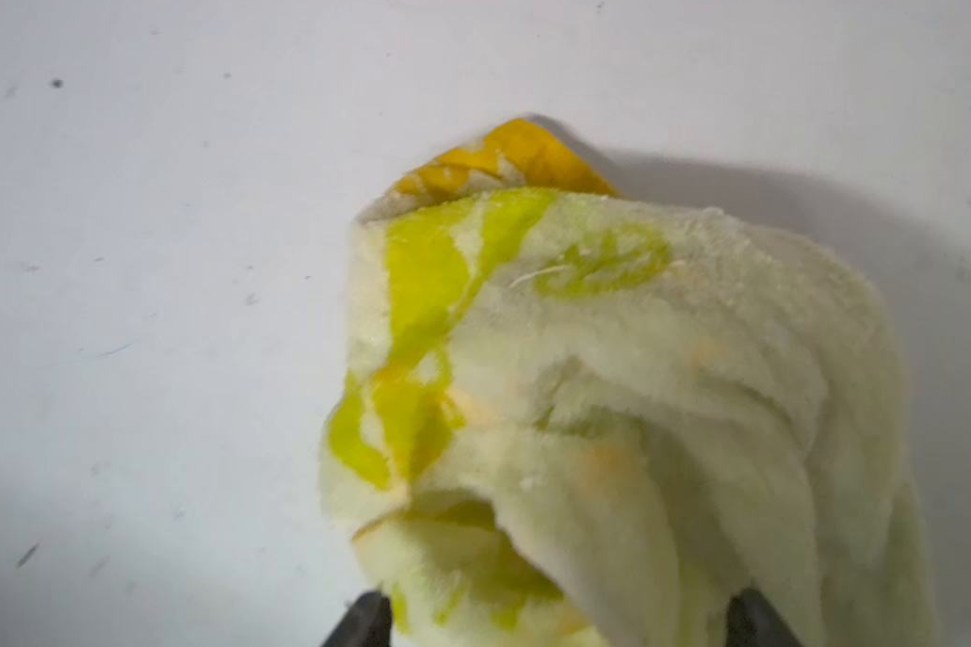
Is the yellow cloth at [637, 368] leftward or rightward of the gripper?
Right.

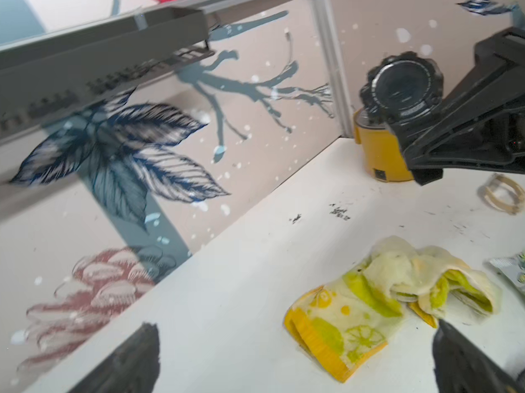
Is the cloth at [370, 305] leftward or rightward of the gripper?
Right.

